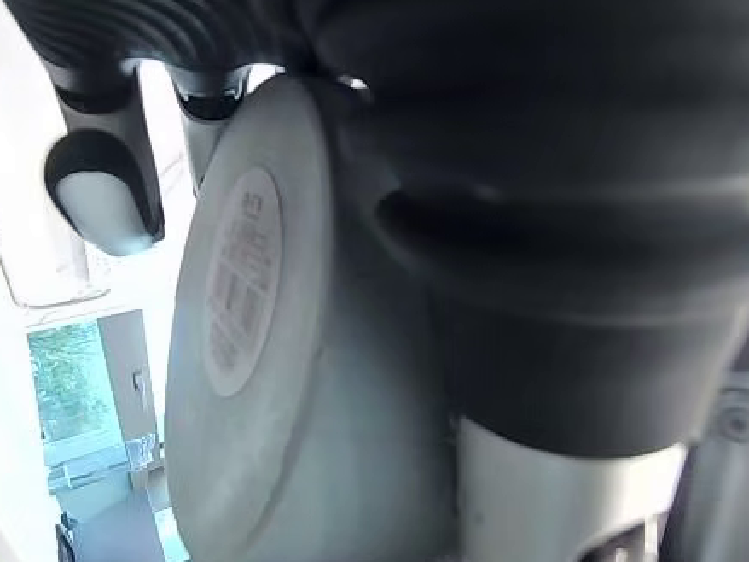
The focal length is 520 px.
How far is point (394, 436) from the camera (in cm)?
7.1
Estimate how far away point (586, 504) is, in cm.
6.3
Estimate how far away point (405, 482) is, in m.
0.07
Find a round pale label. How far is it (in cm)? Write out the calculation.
Pixel: (246, 255)
Edges: (223, 395), (261, 170)
Size in pixels = √((261 - 223)² + (395 - 170)²) = 228 px
True size ≈ 3.9 cm
Distance from the camera = focal length × true size / size in pixels = 520 × 3.9 / 228 = 8.9 cm
